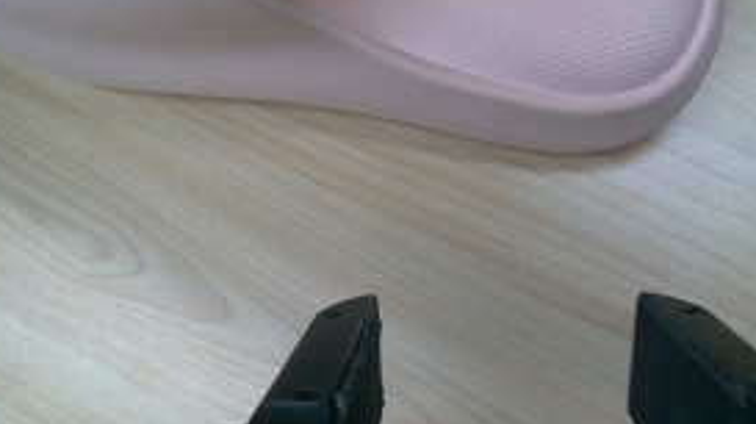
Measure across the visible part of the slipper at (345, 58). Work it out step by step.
Real size ~ 22.1 cm
Edge pixels: (23, 58), (710, 58)
Size in the image = 710 - 23 = 687 px
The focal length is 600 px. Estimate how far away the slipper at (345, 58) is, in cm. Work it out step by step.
Depth = focal length * real size / size in the image = 600 * 22.1 / 687 = 19.3 cm
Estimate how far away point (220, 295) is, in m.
0.209
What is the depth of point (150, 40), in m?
0.177
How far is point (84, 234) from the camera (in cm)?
21.3
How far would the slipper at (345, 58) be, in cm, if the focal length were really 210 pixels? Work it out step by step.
Depth = focal length * real size / size in the image = 210 * 22.1 / 687 = 6.8 cm
